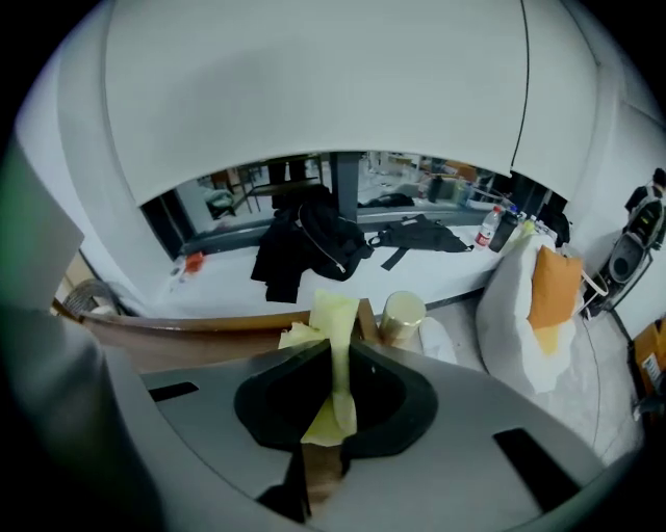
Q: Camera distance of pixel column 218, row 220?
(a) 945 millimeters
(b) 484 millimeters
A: a
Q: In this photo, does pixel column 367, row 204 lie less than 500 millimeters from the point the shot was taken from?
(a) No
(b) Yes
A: a
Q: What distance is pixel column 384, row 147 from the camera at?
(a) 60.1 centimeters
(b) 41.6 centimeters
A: b
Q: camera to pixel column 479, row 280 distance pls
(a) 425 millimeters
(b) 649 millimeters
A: b
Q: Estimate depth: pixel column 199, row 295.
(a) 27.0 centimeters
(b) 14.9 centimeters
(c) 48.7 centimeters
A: c
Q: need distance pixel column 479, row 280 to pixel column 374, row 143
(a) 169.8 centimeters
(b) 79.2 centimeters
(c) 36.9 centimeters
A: b
